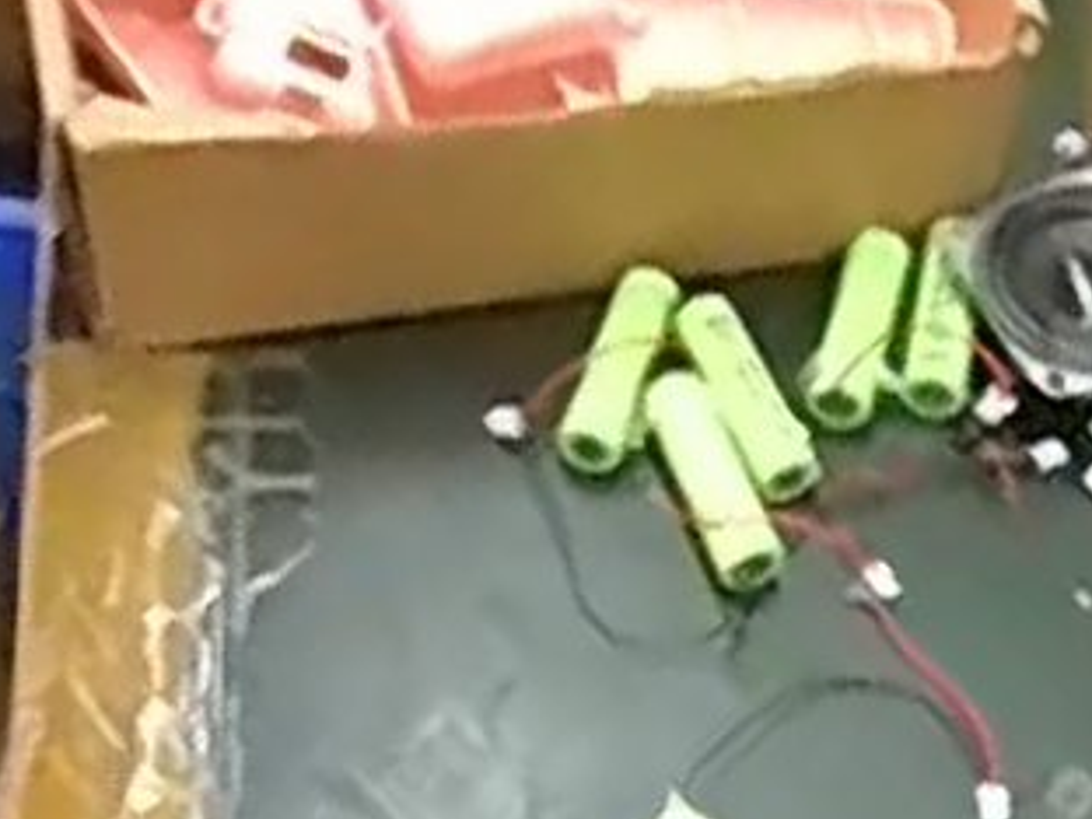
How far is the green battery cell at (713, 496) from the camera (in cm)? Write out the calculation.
Edges: (659, 374), (761, 593)
Physical span ≈ 5.2 cm
Span in the image = sqrt((761 - 659)^2 + (593 - 374)^2) = 242 px
Focal length ≈ 2490 px
Depth = focal length * physical span / span in the image = 2490 * 5.2 / 242 = 53.5 cm
